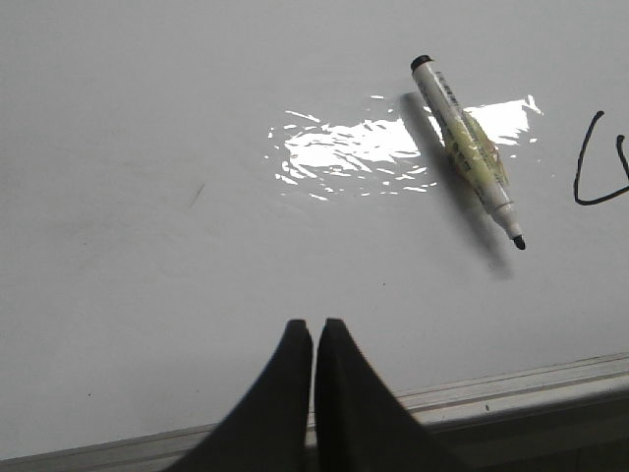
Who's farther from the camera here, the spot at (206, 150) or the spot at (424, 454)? The spot at (206, 150)
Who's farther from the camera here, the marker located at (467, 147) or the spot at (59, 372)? The marker located at (467, 147)
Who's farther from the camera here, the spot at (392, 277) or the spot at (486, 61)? The spot at (486, 61)
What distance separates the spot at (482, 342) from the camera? Approx. 24.1 centimetres
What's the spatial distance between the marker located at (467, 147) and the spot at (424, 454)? Approx. 22.9 centimetres
